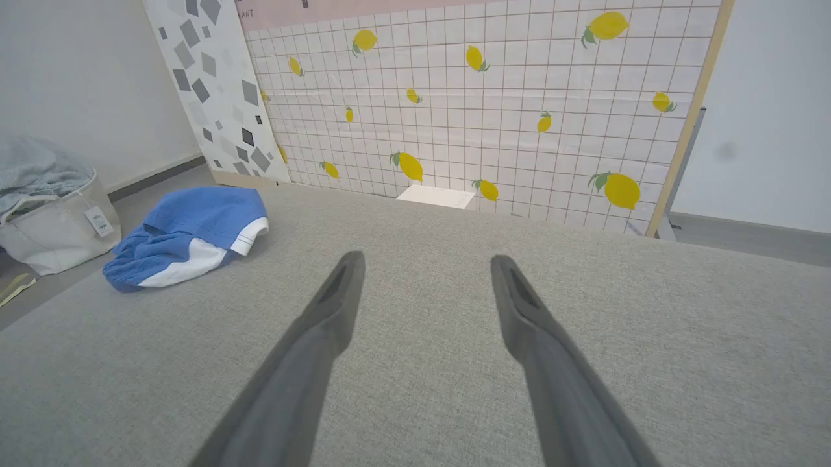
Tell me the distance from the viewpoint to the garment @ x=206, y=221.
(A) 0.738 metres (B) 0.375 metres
B
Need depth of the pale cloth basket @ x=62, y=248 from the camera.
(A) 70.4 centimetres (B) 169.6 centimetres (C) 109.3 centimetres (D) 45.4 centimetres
C
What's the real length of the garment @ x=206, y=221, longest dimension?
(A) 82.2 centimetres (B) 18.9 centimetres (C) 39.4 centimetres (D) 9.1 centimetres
B
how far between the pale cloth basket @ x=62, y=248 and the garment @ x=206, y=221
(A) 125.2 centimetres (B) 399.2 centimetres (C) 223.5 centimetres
A
